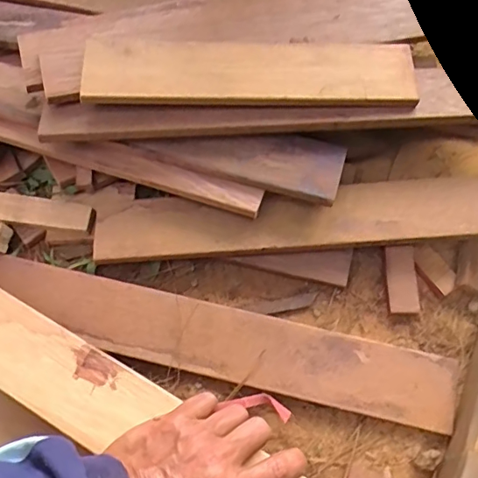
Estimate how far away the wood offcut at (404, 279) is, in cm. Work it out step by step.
Edge pixels: (397, 245), (405, 314)
True size ≈ 6.5 cm
Size in pixels = √((405 - 397)² + (314 - 245)²) = 69 px
Focal length ≈ 490 px
Depth = focal length × true size / size in pixels = 490 × 6.5 / 69 = 46.2 cm
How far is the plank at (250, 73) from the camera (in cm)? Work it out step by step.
Edge pixels: (82, 71), (415, 77)
True size ≈ 30.7 cm
Size in pixels = √((415 - 82)² + (77 - 71)²) = 333 px
Depth = focal length × true size / size in pixels = 490 × 30.7 / 333 = 45.2 cm
